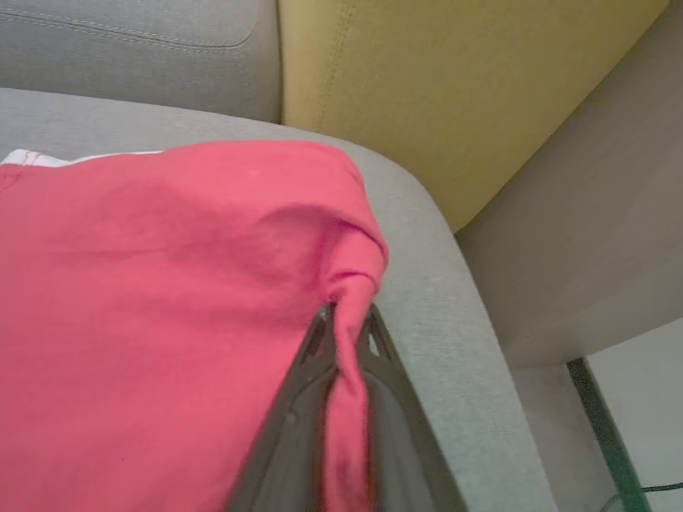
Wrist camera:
The distance between the camera and the mustard-yellow upholstered backrest seen at 440,93 comes out to thirty-four centimetres.
In terms of distance to the camera, between the point at 504,494 and the grey woven sofa seat seen at 440,298 the larger belongs to the grey woven sofa seat seen at 440,298.
Of the point at 465,366 and the point at 315,84, the one sitting further away is the point at 315,84.
Relative to the camera, the point at 627,135 sits at a depth of thirty-seven centimetres.
From the viewpoint of this photo, the point at 414,156 is thirty-nine centimetres away.
